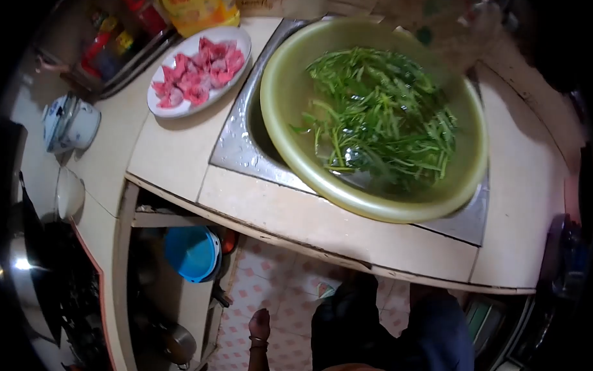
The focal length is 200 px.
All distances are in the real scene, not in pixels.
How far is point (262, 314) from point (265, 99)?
0.57 meters

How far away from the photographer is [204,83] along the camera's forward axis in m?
0.24

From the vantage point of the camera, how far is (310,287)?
3.292 ft

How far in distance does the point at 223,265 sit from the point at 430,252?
1099mm

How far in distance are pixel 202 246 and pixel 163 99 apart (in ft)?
2.43

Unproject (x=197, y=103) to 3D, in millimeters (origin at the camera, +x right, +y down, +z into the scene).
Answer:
(-141, -120, 240)

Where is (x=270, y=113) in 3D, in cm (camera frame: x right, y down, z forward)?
(-3.3, -9.5, 24.6)

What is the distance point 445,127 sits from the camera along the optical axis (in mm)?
269

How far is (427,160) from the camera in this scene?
265 mm

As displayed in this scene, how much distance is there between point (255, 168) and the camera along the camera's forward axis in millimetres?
238

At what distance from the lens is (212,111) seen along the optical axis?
25.3cm

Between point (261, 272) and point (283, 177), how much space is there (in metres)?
0.96

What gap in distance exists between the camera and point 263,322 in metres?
0.48

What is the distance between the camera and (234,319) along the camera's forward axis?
993mm

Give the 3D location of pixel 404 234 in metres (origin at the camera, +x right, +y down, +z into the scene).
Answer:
(0.130, 0.058, 0.206)

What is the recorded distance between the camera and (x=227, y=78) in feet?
0.76

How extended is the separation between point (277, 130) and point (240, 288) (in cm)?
107.8

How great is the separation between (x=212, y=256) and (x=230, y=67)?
28.04 inches
